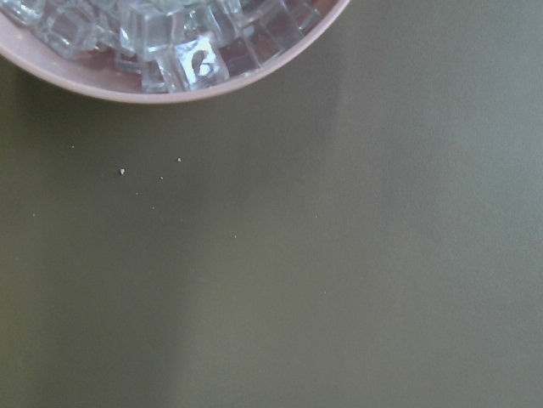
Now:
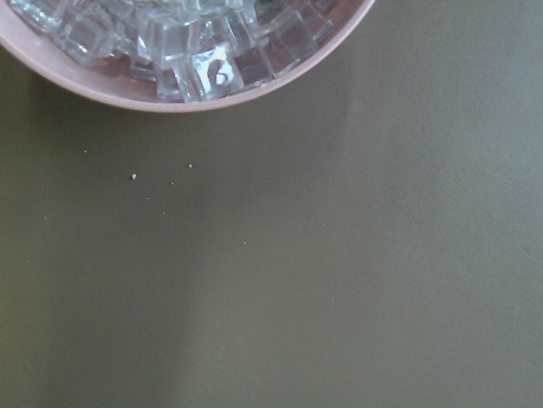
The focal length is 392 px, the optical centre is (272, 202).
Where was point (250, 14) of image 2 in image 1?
[235, 3]
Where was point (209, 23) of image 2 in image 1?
[192, 13]
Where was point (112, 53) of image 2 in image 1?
[96, 46]
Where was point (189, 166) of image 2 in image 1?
[178, 159]
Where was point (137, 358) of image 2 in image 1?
[130, 354]
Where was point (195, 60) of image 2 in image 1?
[178, 51]
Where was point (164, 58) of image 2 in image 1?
[147, 49]
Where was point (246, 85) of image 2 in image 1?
[232, 76]
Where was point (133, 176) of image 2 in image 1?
[122, 171]
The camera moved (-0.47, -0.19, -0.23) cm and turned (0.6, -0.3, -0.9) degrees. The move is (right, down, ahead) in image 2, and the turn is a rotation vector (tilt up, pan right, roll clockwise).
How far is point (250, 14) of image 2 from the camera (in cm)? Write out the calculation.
Match in image 1: (235, 3)
Lens distortion: small
With the camera's turn undone = (235, 3) rotated by (-0.6, 0.3, 0.9) degrees = (240, 8)
Parallax in x = 240 − 250 = -10 px
Pixels from centre = 240 − 272 = -32 px
Depth = (focal length × move right − pixels from centre × move ahead) / parallax = (392 × (-0.47) − (-32) × (-0.23)) / (-10) = (-184.24 − 7.36) / (-10) = -191.6 / (-10) = 19.2 cm
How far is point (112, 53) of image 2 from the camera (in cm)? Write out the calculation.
Match in image 1: (96, 46)
Lens distortion: small
With the camera's turn undone = (96, 46) rotated by (-0.6, 0.3, 0.9) degrees = (102, 48)
Parallax in x = 102 − 112 = -10 px
Pixels from centre = 102 − 272 = -170 px
Depth = (focal length × move right − pixels from centre × move ahead) / parallax = (392 × (-0.47) − (-170) × (-0.23)) / (-10) = (-184.24 − 39.1) / (-10) = -223.34 / (-10) = 22.3 cm
